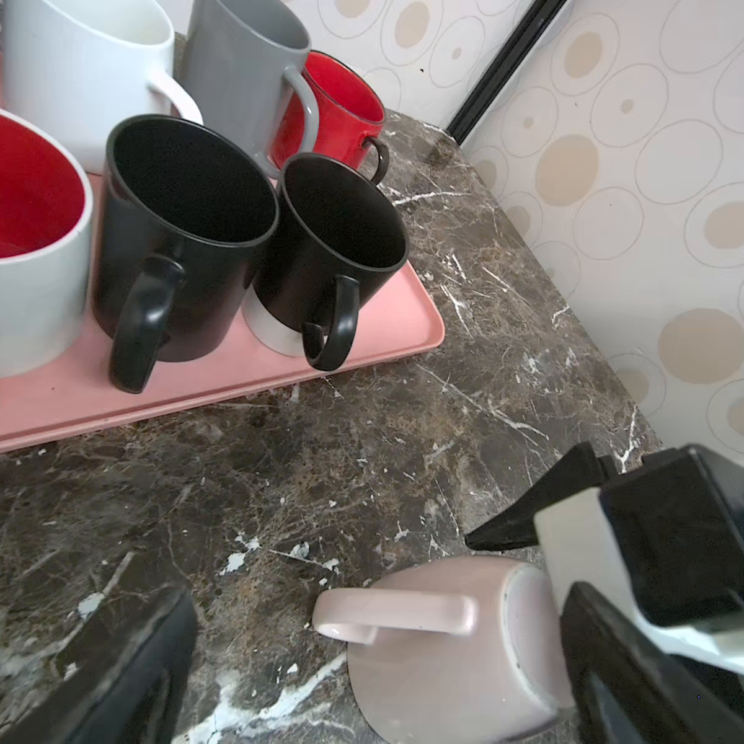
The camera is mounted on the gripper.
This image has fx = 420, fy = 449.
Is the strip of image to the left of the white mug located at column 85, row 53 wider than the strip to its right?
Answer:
no
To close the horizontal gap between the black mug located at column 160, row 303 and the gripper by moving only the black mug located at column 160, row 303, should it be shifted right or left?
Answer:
right
